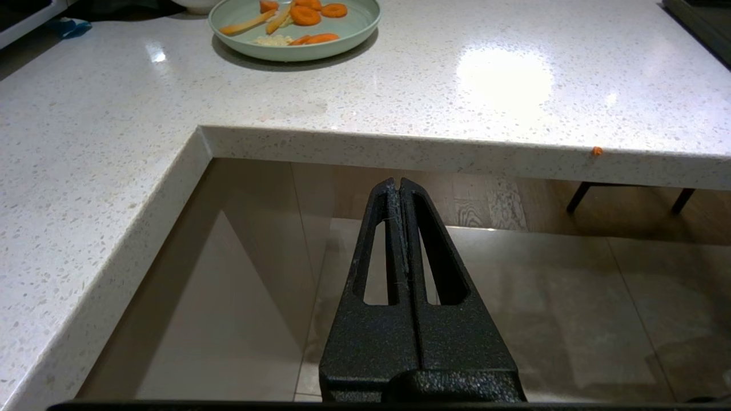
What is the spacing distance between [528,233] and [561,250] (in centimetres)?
12.1

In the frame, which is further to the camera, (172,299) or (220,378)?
(220,378)

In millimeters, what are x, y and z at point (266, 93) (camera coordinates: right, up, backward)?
(-97, 116, -359)

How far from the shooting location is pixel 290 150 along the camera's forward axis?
0.335 metres

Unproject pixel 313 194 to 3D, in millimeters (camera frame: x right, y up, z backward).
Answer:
(-134, 47, -938)

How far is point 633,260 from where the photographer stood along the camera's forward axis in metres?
1.273

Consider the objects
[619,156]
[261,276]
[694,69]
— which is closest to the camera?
[619,156]

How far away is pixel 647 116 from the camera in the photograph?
1.105 feet

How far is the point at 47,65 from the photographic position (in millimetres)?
396

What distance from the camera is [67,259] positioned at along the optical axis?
0.225 m

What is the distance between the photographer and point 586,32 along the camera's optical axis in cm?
46.8

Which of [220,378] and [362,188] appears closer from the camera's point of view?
[220,378]

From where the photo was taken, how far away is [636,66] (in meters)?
0.405

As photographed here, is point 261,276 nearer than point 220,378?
No

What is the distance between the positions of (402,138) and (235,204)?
24.1 centimetres

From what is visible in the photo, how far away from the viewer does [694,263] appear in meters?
1.258

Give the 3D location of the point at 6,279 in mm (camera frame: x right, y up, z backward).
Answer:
(-212, -39, -216)

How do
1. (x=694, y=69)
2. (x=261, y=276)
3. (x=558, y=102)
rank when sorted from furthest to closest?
1. (x=261, y=276)
2. (x=694, y=69)
3. (x=558, y=102)

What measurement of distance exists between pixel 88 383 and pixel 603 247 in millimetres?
1481

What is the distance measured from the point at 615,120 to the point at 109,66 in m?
0.515

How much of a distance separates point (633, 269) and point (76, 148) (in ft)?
4.924

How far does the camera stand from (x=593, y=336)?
3.574 feet

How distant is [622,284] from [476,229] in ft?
1.634
